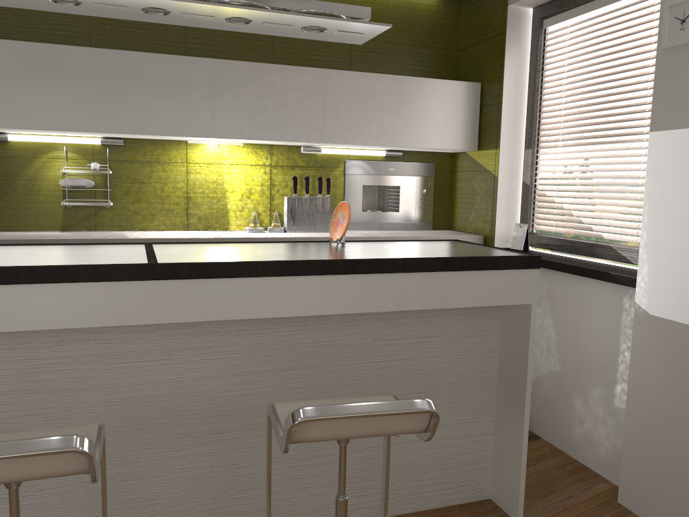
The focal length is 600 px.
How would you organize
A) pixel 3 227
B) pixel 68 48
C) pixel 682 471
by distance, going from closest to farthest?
1. pixel 682 471
2. pixel 68 48
3. pixel 3 227

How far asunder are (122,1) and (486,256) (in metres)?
1.58

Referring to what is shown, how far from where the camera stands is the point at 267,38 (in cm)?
369

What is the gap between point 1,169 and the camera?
3.30 meters

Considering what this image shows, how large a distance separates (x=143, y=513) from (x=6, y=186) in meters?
2.09

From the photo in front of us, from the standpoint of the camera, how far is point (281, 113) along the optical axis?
3.44 metres

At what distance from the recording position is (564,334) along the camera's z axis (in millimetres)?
3172

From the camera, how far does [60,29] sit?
3.31 m

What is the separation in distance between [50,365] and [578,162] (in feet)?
9.19

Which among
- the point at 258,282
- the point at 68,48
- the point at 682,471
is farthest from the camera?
the point at 68,48

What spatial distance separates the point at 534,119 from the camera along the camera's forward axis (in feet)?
11.9

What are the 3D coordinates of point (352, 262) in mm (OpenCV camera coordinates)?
(30, 15, 2107)

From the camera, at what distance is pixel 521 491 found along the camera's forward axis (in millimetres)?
2496

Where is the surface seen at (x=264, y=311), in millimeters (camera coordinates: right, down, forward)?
(-271, 179, 2027)

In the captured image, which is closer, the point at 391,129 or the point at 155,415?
the point at 155,415

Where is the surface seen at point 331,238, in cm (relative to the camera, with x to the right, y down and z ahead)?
(-6, -9, 263)

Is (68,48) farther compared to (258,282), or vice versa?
(68,48)

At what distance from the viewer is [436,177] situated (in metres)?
4.20

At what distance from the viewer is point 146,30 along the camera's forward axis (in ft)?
11.3

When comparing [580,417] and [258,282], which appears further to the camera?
[580,417]

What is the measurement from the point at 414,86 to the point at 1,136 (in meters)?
2.38

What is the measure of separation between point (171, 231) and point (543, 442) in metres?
2.48

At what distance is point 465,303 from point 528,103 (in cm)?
190
